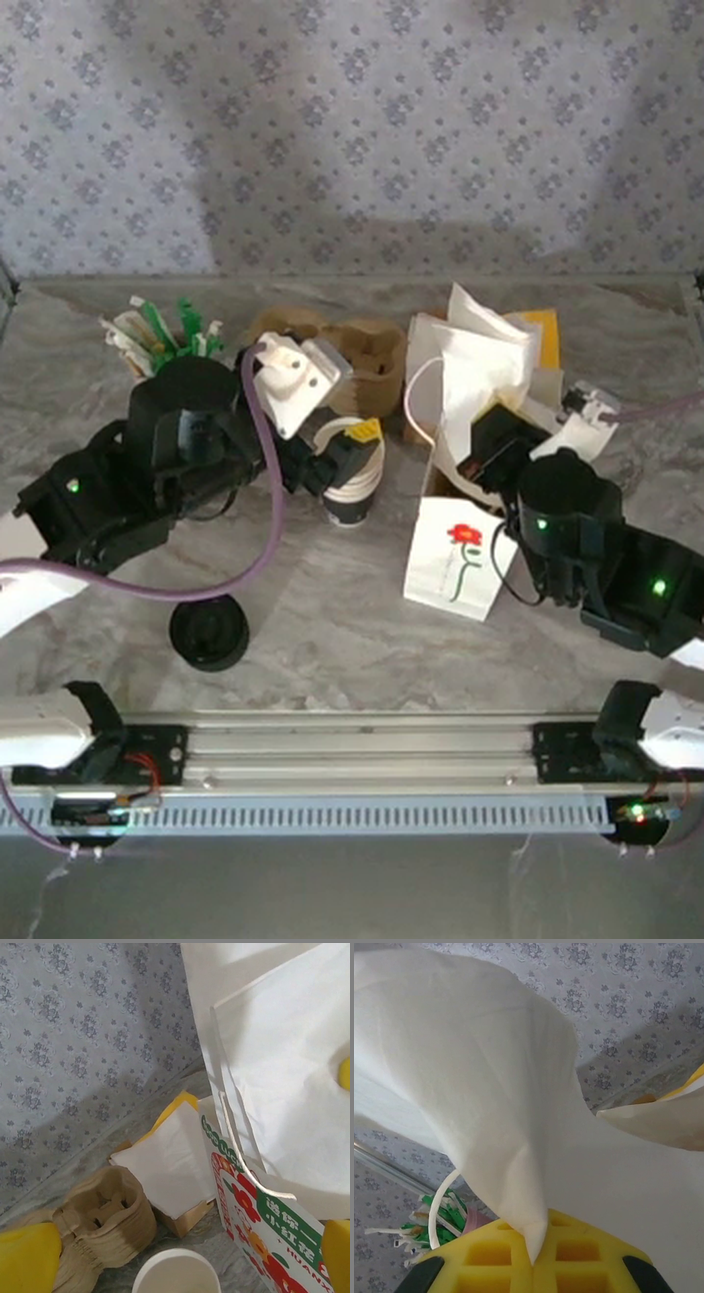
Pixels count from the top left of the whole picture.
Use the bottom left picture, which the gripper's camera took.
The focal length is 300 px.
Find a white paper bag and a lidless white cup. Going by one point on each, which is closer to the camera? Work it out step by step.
White paper bag: pixel (280, 1240), depth ≈ 27.3 cm
Lidless white cup: pixel (176, 1282), depth ≈ 35.3 cm
Comparison: 27.3 < 35.3
Answer: white paper bag
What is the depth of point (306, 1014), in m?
0.15
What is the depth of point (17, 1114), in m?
0.57
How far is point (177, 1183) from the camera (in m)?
0.51
